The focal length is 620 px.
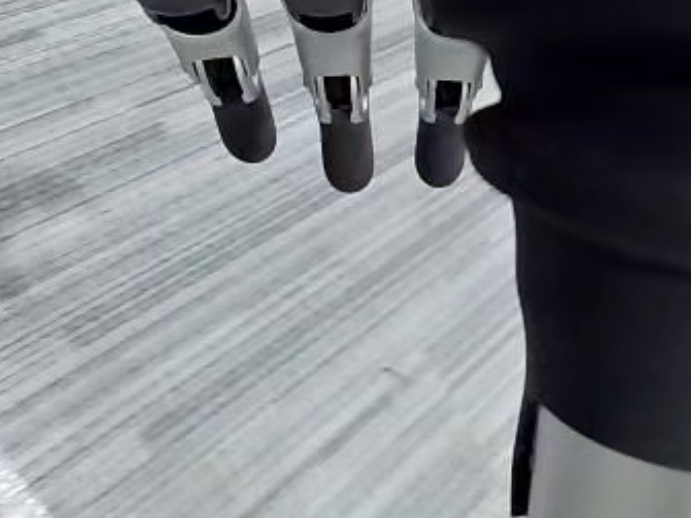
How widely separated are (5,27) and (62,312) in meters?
0.285

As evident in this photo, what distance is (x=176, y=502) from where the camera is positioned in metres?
0.624

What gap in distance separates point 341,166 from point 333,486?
559 mm

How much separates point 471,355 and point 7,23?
609 mm

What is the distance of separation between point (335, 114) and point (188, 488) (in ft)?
1.782

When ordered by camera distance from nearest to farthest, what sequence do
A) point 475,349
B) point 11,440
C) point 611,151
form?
1. point 611,151
2. point 11,440
3. point 475,349

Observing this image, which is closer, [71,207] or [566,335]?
[566,335]

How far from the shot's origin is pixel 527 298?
2.91 inches

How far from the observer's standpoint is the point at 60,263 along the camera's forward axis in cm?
63.9

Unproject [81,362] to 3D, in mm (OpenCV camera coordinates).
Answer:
(-233, 93, 624)

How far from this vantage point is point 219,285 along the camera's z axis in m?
0.690

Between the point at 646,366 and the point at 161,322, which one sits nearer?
the point at 646,366

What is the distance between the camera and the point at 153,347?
2.133 feet

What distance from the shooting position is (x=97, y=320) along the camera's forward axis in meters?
0.637

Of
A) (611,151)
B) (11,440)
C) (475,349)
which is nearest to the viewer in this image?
(611,151)

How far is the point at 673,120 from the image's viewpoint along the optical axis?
5.3 cm

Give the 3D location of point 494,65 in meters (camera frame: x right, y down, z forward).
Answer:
(0.016, -0.021, 0.066)

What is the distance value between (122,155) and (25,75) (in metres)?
0.110

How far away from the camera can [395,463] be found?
2.360 ft

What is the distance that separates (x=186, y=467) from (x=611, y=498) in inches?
24.28

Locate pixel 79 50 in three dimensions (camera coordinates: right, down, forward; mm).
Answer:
(-262, -210, 699)

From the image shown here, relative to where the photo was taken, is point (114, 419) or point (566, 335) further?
point (114, 419)

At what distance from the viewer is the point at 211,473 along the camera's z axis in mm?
641
